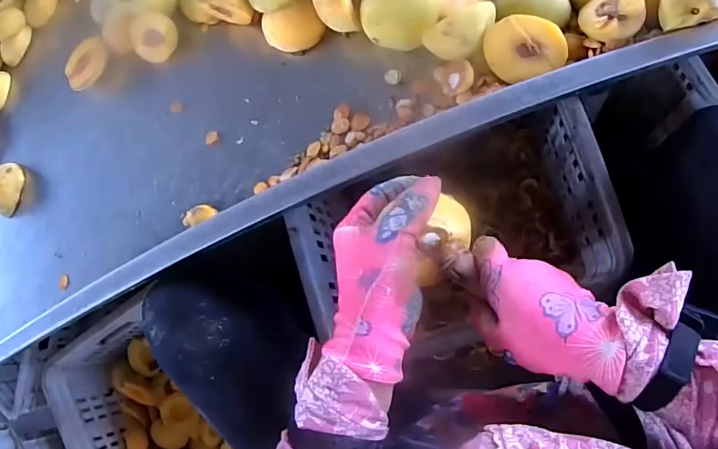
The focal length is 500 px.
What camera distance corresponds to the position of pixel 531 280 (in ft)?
1.00

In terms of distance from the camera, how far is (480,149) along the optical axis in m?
0.82

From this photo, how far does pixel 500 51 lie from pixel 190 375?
384 mm

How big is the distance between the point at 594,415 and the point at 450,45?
31.8 cm

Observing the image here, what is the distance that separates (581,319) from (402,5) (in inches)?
11.27

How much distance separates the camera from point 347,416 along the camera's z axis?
0.29 m

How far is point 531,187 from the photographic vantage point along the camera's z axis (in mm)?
739

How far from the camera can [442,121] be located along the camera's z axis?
0.38m

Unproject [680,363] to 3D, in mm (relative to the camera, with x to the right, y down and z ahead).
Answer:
(193, 85, 249)

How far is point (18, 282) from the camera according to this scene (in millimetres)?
567

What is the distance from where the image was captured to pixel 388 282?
305 mm

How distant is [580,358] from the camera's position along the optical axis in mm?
277

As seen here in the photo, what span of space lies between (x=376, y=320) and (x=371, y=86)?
0.24 metres

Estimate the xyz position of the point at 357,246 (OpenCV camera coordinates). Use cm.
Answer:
(-0.1, 1.4, 32.6)

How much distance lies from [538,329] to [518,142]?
0.57 metres

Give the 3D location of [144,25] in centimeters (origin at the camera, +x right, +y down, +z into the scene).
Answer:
(-25.3, -22.4, 50.3)

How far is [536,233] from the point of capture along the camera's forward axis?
708mm

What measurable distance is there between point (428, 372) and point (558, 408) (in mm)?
462
